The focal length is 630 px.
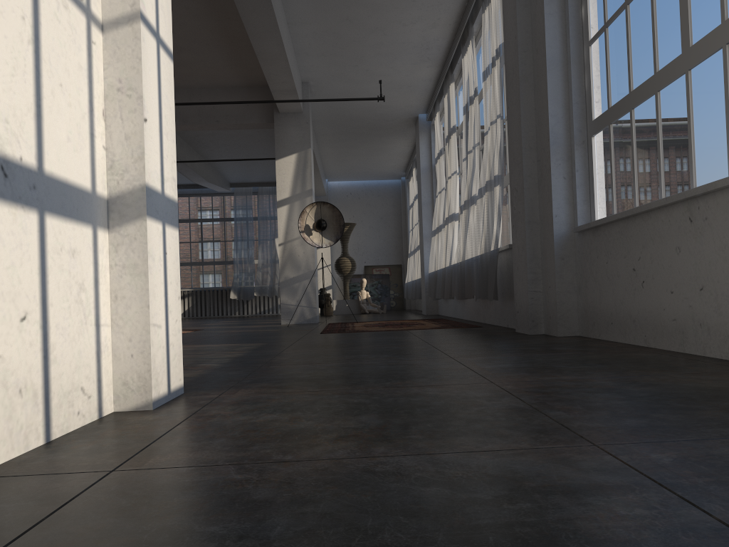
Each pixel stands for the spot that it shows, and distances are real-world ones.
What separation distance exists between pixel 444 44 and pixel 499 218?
3806mm

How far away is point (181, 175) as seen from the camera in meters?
17.4

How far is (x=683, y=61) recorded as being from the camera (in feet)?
11.6

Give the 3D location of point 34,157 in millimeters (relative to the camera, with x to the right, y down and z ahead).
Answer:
(-979, -355, 1729)

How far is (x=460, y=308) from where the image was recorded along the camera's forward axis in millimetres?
9725

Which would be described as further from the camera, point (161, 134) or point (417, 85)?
point (417, 85)

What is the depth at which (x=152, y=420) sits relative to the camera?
2.01m

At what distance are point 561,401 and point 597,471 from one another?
836 mm

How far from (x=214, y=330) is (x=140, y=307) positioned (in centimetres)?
708

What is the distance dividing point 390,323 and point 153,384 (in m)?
6.58

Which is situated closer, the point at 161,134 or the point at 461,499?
the point at 461,499

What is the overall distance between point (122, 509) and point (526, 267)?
184 inches

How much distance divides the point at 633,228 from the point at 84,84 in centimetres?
322

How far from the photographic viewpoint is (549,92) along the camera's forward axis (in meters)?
5.11

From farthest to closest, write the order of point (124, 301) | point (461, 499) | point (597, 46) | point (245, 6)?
point (245, 6) > point (597, 46) > point (124, 301) > point (461, 499)

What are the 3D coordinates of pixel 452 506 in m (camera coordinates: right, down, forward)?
(0.11, 0.38, 1.08)

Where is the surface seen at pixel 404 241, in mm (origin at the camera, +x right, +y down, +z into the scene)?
(381, -1371, 19009)

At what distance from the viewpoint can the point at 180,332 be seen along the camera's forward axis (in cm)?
261

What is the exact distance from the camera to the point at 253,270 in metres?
18.7

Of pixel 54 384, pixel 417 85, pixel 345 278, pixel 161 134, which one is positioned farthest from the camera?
pixel 345 278

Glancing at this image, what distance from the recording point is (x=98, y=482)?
4.32ft

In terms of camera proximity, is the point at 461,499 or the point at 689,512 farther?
the point at 461,499

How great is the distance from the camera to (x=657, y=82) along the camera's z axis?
3.85 meters
